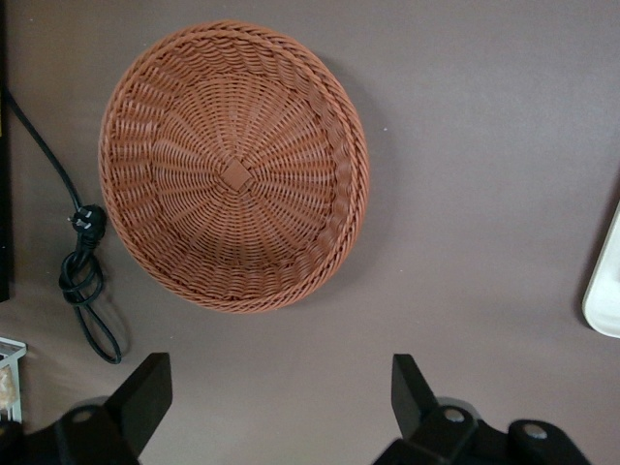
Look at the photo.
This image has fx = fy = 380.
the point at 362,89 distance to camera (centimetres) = 38.7
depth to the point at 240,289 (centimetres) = 43.0
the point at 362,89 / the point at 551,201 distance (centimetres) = 22.4
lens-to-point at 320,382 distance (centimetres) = 48.2
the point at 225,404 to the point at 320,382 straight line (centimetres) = 14.5
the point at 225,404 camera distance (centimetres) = 52.1
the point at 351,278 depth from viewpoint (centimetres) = 43.9
